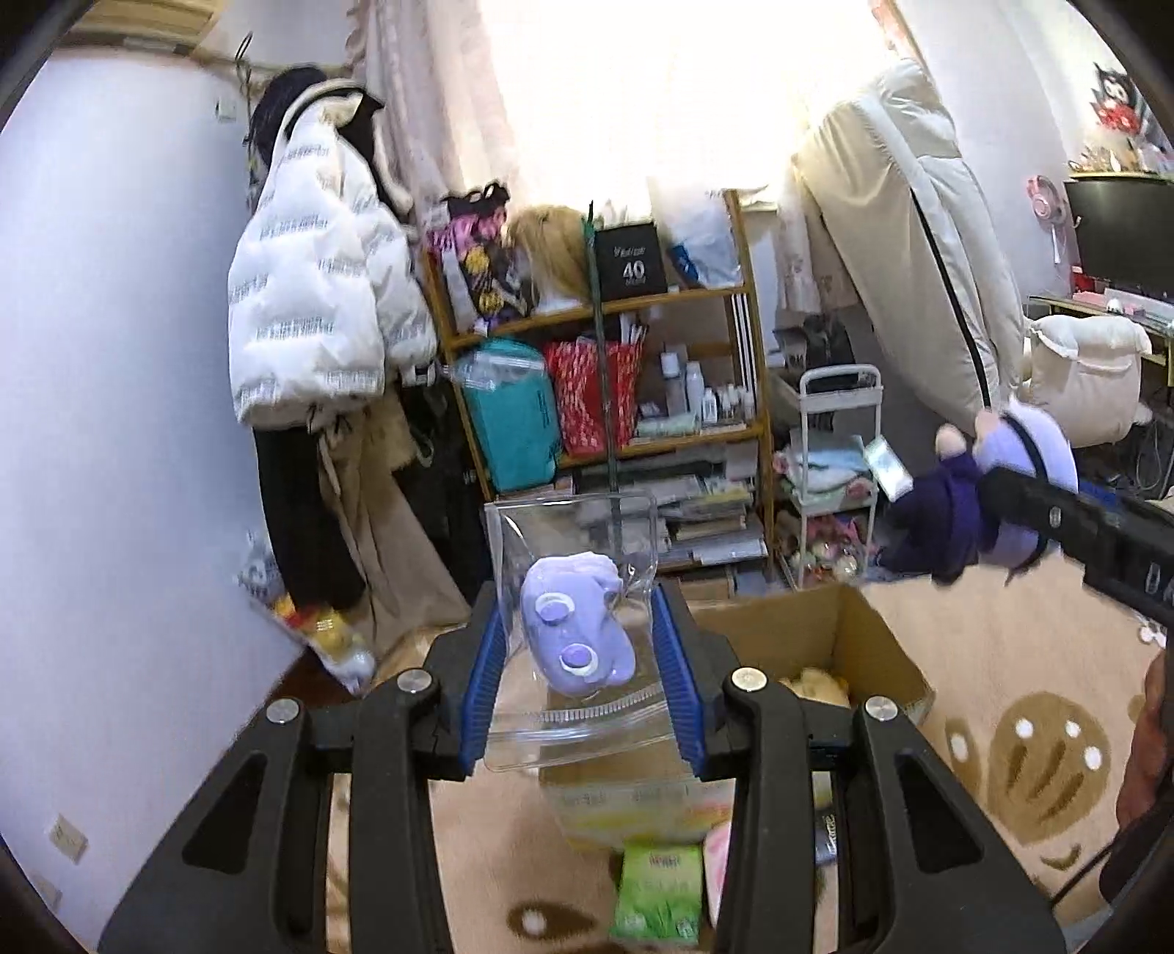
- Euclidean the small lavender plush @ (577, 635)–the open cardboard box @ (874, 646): 28.1 centimeters.
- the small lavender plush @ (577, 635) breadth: 2.4 centimeters.
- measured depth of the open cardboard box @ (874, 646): 26.6 centimeters.
